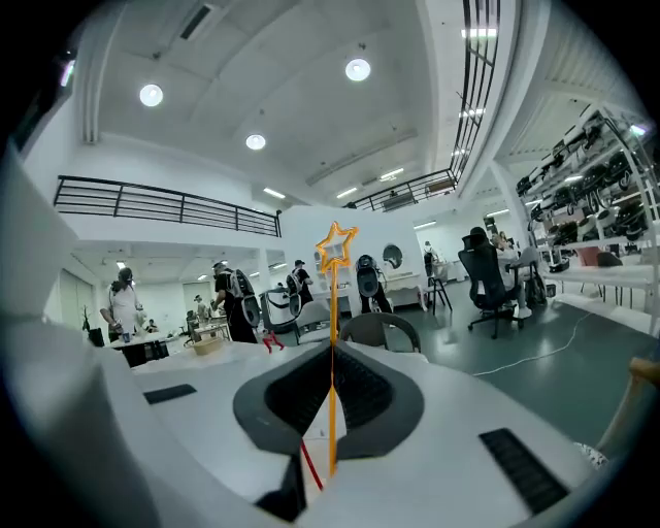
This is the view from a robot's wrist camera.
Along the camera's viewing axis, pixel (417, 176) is 735 cm out.
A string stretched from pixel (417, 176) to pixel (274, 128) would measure 742 cm.
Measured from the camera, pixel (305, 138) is 459 cm away.
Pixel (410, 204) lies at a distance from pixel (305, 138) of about 437 cm.
